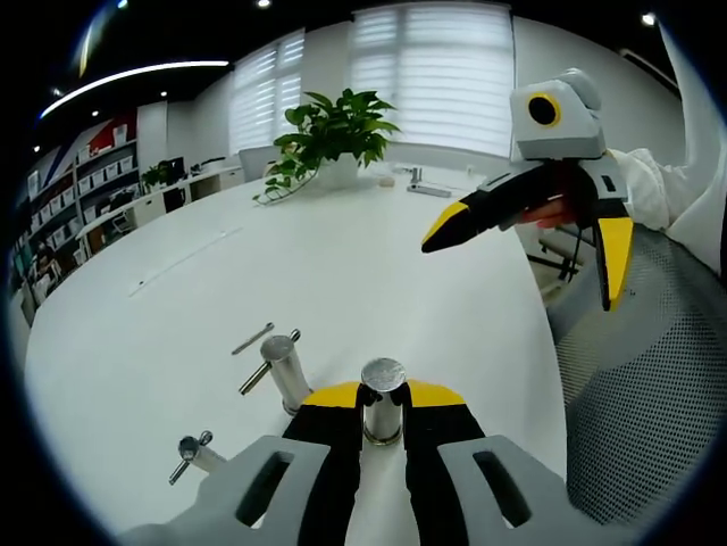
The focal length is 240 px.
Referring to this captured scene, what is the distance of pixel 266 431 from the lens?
12.9 centimetres

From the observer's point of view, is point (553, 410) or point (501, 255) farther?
point (501, 255)

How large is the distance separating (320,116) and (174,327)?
72.3 centimetres

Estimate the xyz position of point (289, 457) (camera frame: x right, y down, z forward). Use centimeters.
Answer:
(-2.6, 5.3, 5.2)

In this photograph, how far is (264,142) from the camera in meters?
2.719

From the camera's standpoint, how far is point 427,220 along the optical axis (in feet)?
1.676

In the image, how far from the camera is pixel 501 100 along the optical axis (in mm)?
1549

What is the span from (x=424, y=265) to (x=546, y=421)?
252mm

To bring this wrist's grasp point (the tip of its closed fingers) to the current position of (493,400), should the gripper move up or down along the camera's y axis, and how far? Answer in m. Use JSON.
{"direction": "down", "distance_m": 0.038}

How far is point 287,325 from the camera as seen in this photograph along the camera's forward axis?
0.730ft

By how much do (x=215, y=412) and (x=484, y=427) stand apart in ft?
0.664

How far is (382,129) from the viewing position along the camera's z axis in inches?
25.28

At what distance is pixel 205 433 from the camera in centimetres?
7.1

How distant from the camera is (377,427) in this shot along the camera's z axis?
11.7 cm

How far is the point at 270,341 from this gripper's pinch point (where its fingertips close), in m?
0.068

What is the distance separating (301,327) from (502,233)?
1.489 feet

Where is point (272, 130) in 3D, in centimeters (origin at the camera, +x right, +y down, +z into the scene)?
(-144.5, -199.5, 258.4)

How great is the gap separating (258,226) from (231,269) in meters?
0.183

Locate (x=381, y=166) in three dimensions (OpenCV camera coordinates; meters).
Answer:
(0.015, -0.672, 1.352)

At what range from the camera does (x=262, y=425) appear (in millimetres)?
132

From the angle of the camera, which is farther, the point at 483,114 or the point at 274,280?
the point at 483,114

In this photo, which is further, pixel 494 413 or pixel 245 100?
pixel 245 100

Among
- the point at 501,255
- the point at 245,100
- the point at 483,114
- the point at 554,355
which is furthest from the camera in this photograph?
the point at 245,100

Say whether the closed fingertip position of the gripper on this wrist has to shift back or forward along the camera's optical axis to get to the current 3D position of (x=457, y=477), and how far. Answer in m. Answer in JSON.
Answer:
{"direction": "back", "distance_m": 0.072}

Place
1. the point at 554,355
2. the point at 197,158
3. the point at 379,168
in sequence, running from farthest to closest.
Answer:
the point at 197,158, the point at 379,168, the point at 554,355

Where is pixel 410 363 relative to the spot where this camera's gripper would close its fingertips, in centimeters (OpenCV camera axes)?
(2.3, 1.3, 7.6)

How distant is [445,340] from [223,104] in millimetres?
4706
